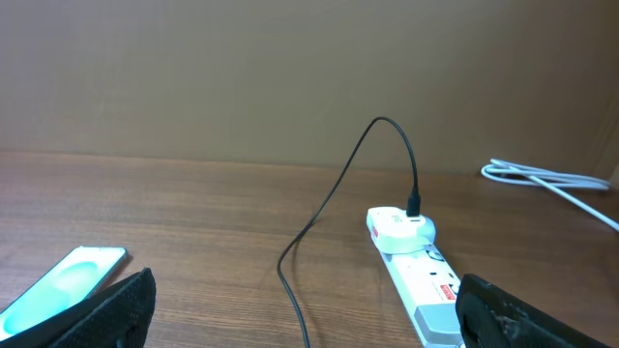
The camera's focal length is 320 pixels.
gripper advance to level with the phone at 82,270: 20 centimeters
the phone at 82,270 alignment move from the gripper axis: Left by 25 centimeters, down by 17 centimeters
